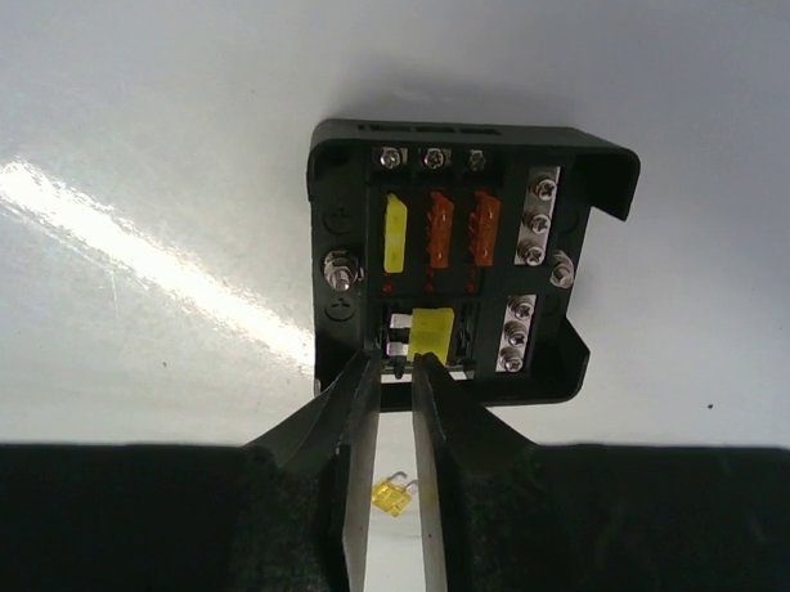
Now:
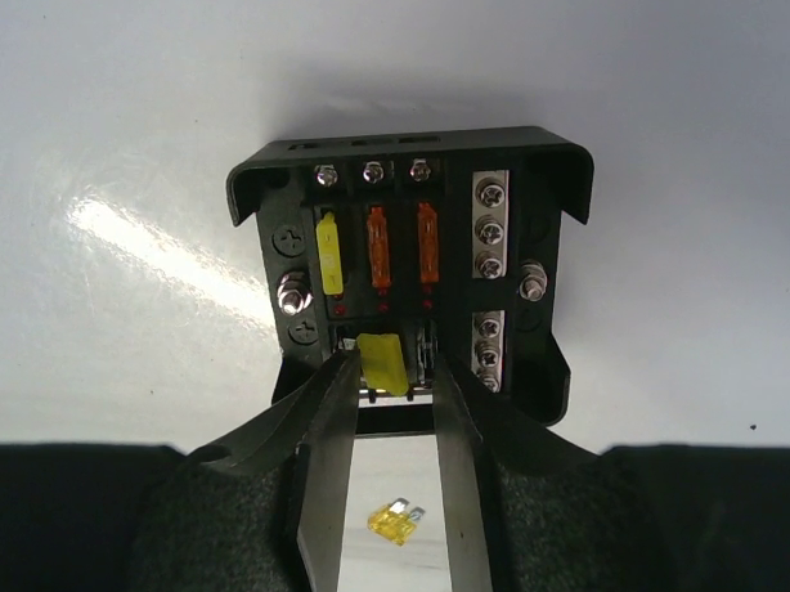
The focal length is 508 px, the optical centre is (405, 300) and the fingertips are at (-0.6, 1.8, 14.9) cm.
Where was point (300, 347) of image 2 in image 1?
[334, 323]
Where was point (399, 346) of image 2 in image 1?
[452, 321]
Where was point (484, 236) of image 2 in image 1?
[533, 225]
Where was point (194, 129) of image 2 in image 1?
[249, 100]
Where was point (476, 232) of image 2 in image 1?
[525, 221]
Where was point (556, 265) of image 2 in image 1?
[579, 256]
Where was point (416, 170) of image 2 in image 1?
[473, 160]
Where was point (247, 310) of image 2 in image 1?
[278, 285]
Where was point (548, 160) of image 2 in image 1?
[588, 160]
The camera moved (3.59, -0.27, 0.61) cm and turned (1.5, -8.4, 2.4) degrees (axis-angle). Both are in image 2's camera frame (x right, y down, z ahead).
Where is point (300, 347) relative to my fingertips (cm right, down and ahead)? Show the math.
Same point in image 1: (334, 323)
Lens distortion: small
Without the rotation = (334, 323) rotated by (-1.5, 8.4, -2.4) degrees = (410, 337)
Parallax in x = 410 - 300 = 110 px
Pixels from centre = 410 - 405 = 5 px
Depth = (focal length × move right - pixels from centre × move ahead) / parallax = (508 × 3.59 - 5 × 0.61) / 110 = (1823.72 - 3.05) / 110 = 1820.67 / 110 = 16.6 cm
Right of the camera = (x - centre x) × depth / focal length = (300 - 405) × 16.6 / 508 = -3.4 cm
Down from the camera = (y - centre y) × depth / focal length = (347 - 300) × 16.6 / 508 = 1.5 cm
From the fingertips = (right, down, depth) - fingertips = (-3.4, 1.5, 16.6) - (-0.6, 1.8, 14.9) = (-2.8, -0.3, 1.7) cm
Would the fingertips close on that exact spot? maybe
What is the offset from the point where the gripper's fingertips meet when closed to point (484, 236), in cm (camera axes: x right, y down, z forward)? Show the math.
Same point in image 1: (533, 225)
Lens distortion: small
Without the rotation = (533, 225) rotated by (-1.5, 8.4, -2.4) degrees = (612, 228)
Parallax in x = 612 - 484 = 128 px
Pixels from centre = 612 - 405 = 207 px
Depth = (focal length × move right - pixels from centre × move ahead) / parallax = (508 × 3.59 - 207 × 0.61) / 128 = (1823.72 - 126.27) / 128 = 1697.45 / 128 = 13.3 cm
Right of the camera = (x - centre x) × depth / focal length = (484 - 405) × 13.3 / 508 = 2.1 cm
Down from the camera = (y - centre y) × depth / focal length = (236 - 300) × 13.3 / 508 = -1.7 cm
From the fingertips = (right, down, depth) - fingertips = (2.1, -1.7, 13.3) - (-0.6, 1.8, 14.9) = (2.7, -3.5, -1.6) cm
Would the fingertips close on that exact spot? no
